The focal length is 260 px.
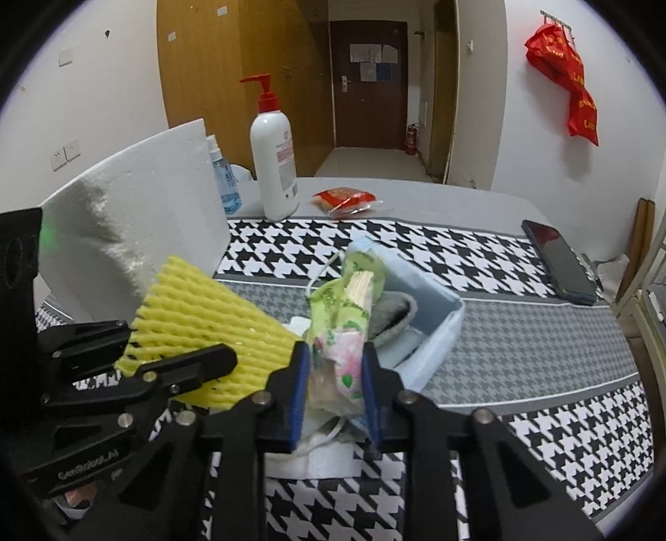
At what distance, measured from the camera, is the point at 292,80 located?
152.0 cm

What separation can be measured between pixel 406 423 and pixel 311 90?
276.0 centimetres

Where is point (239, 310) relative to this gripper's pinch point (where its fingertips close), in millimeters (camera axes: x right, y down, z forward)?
(-53, -22, 3)

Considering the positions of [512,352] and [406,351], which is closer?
[406,351]

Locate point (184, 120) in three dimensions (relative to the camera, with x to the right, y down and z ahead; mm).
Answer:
(-895, -980, 1105)

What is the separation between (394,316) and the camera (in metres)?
0.139

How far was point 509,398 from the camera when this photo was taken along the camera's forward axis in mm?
142

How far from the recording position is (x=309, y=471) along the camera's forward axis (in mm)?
121

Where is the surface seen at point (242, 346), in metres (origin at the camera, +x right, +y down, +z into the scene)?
(-0.051, 0.036, 0.134)

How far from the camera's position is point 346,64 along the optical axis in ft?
8.284

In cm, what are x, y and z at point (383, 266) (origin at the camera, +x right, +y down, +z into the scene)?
(3.0, -1.0, 14.8)

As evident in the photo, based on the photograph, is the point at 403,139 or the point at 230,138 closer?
the point at 230,138

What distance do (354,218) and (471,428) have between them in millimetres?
297

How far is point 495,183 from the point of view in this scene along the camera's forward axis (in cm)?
101.2

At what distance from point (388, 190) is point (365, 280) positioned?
0.298 m

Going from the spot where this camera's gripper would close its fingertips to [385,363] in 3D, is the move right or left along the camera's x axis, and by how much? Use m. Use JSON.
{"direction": "right", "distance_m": 0.028}

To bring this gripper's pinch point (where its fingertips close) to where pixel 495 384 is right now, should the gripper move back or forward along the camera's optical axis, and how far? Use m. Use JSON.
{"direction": "forward", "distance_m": 0.024}

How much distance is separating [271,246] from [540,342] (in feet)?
0.997

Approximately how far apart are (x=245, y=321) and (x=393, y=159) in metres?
3.344

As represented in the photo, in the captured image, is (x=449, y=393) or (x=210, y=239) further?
(x=210, y=239)

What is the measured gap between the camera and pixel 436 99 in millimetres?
1882

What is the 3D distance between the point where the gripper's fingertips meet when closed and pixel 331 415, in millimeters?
38

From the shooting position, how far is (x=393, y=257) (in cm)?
14.7

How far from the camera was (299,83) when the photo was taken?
5.535 feet

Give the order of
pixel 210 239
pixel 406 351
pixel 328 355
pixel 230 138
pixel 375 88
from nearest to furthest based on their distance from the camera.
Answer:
1. pixel 328 355
2. pixel 406 351
3. pixel 210 239
4. pixel 230 138
5. pixel 375 88

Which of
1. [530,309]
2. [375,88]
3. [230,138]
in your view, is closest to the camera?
[530,309]

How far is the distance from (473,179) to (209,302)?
62.56 inches
